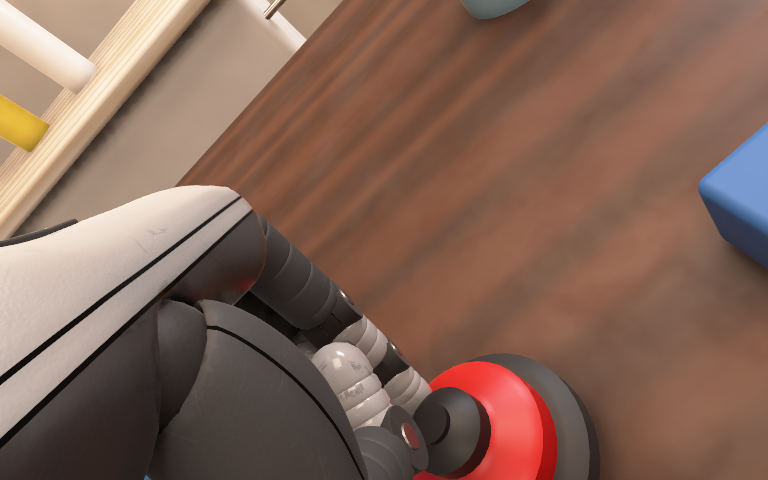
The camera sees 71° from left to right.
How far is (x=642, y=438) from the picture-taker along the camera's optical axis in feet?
0.551

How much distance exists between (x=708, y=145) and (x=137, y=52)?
96.1 centimetres

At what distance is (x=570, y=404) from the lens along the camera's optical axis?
16.8cm

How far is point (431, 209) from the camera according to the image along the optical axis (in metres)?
0.288

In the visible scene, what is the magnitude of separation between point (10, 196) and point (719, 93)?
1.225 metres

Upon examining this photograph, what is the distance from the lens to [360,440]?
0.120 meters

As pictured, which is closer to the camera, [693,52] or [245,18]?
[693,52]

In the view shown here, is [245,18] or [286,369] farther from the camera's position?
[245,18]

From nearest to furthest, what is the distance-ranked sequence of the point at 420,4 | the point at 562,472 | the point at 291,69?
the point at 562,472 → the point at 420,4 → the point at 291,69

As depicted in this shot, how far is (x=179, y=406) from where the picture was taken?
0.079 meters

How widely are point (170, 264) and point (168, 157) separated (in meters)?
1.103

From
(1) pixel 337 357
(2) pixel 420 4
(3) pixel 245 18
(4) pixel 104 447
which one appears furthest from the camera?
(3) pixel 245 18

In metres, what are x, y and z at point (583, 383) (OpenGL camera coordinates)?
(0.070, -0.050, -0.189)

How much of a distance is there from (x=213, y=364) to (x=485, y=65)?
285 mm

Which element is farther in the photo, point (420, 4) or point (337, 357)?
point (420, 4)

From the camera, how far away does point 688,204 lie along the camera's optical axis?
0.645 ft

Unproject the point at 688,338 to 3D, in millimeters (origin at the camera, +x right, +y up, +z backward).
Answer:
(98, -32, -174)

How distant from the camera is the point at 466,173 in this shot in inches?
11.21

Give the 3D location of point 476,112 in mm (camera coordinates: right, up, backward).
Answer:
(52, 72, -305)

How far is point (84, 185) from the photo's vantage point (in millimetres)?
1078

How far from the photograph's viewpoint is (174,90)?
1.034m

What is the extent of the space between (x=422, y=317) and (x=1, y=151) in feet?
7.069
